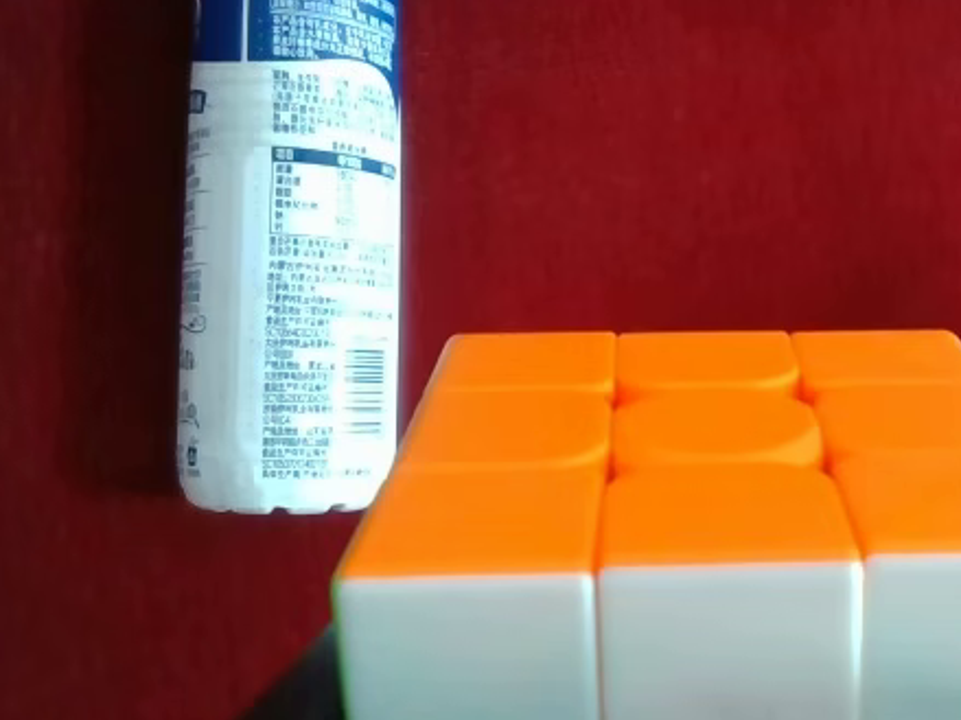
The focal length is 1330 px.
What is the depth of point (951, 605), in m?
0.090
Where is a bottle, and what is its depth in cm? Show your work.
Location: (292, 195)
Edge pixels: (187, 188), (402, 191)
Span in the image = sqrt((402 - 187)^2 + (191 - 188)^2) = 215 px
Physical span ≈ 4.8 cm
Depth = focal length * physical span / span in the image = 1330 * 4.8 / 215 = 29.7 cm
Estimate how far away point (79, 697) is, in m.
0.320
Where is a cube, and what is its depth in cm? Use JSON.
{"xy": [730, 613], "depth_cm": 8.8}
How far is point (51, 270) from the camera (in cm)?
31.3
